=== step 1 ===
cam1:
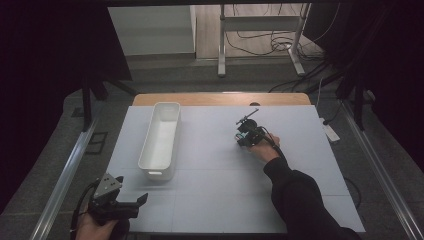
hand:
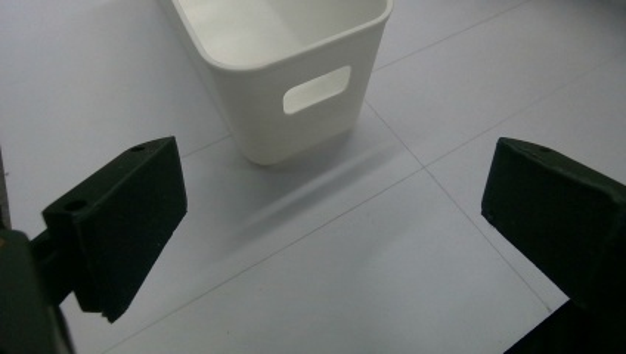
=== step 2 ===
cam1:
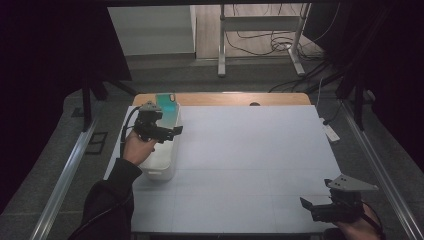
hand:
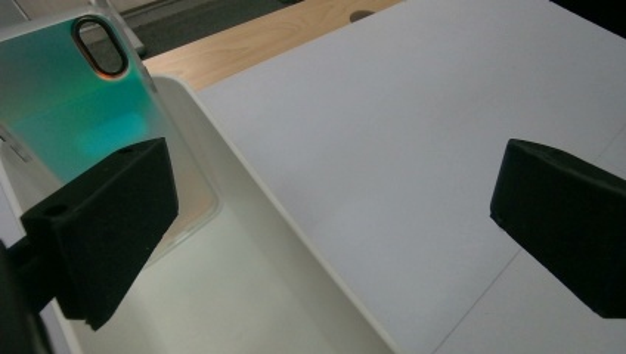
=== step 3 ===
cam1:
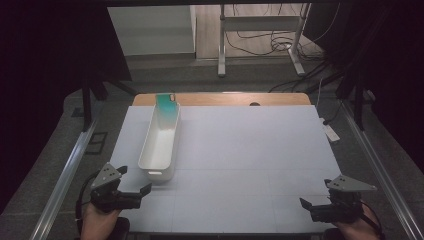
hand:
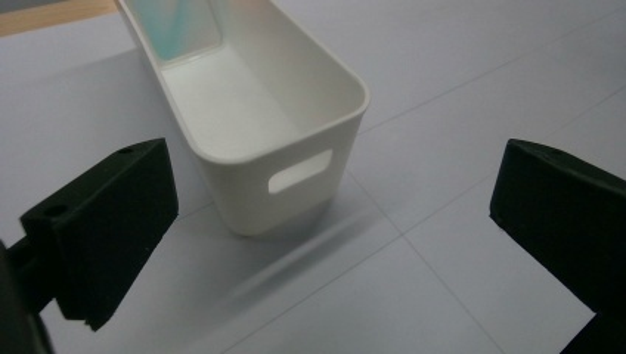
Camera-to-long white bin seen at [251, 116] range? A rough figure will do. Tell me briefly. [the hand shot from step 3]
284 mm, roughly.

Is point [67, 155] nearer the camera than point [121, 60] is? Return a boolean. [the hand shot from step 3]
true

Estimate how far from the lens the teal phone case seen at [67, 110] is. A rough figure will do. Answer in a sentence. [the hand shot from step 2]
It's 167 mm away.

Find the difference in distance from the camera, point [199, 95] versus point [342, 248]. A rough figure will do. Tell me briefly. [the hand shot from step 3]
Something like 75 mm.

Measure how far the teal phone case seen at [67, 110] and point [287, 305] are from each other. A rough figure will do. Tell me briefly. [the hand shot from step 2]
Roughly 170 mm in a straight line.

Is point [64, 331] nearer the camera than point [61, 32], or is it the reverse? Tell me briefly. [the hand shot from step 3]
Closer: point [64, 331]

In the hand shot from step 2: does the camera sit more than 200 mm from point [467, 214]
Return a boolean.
true

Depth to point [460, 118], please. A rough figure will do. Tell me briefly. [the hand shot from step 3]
Somewhere near 302 mm.

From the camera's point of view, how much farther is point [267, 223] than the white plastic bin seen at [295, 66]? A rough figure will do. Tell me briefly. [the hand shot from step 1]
Looks like 54 mm.

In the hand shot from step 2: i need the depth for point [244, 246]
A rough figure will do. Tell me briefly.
Approximately 231 mm.

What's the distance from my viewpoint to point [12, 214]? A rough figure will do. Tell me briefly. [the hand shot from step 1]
Maybe 201 mm.

